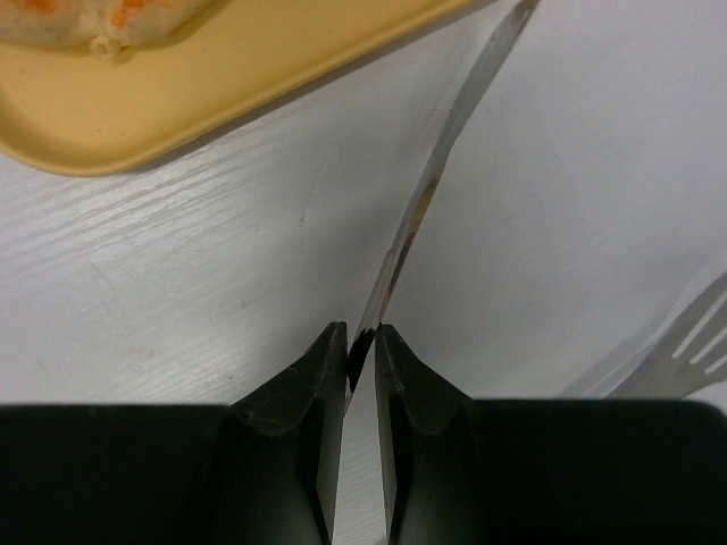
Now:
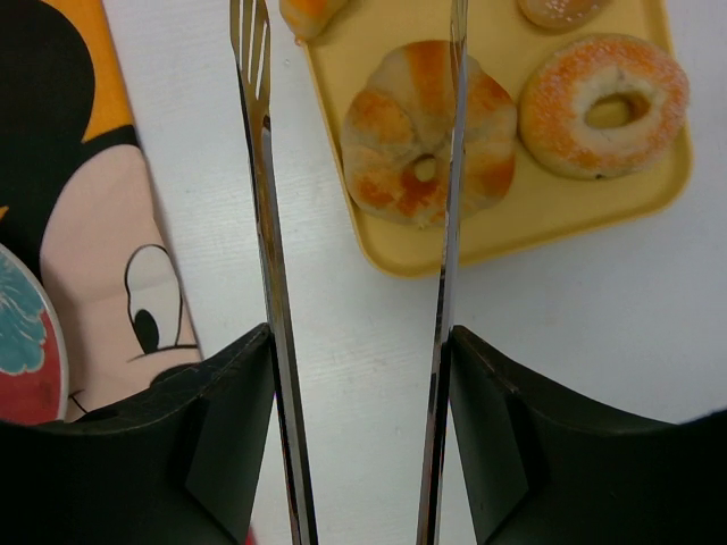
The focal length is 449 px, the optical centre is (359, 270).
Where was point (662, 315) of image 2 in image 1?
[630, 142]
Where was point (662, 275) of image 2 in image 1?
[619, 65]
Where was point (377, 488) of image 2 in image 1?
out of view
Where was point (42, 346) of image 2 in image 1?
out of view
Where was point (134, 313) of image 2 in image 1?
out of view
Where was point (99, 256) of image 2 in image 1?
out of view
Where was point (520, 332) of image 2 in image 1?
[389, 231]
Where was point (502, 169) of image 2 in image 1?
out of view
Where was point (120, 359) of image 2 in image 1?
out of view
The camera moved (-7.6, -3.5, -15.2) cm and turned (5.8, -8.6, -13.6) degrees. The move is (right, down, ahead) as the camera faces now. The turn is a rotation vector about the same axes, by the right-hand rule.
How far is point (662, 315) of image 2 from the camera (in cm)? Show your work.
Match in image 1: (630, 142)
Lens distortion: small
With the camera's turn undone = (630, 142) rotated by (-5.8, 8.6, 13.6) degrees = (746, 259)
Disparity in x = 746 - 662 = 84 px
Pixels from centre = 746 - 359 = 387 px
Depth = (focal length * move right - pixels from centre * move ahead) / disparity = (449 * (-7.6) - 387 * (-15.2)) / 84 = (-3412.4 - (-5882.4)) / 84 = 2470 / 84 = 29.4 cm
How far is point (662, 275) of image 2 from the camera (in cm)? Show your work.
Match in image 1: (619, 65)
Lens distortion: small
With the camera's turn undone = (619, 65) rotated by (-5.8, 8.6, 13.6) degrees = (747, 177)
Disparity in y = 177 - 275 = -98 px
Pixels from centre = 177 - 270 = -93 px
Depth = (focal length * move down - pixels from centre * move ahead) / disparity = (449 * (-3.5) - (-93) * (-15.2)) / (-98) = (-1571.5 - 1413.6) / (-98) = -2985.1 / (-98) = 30.5 cm
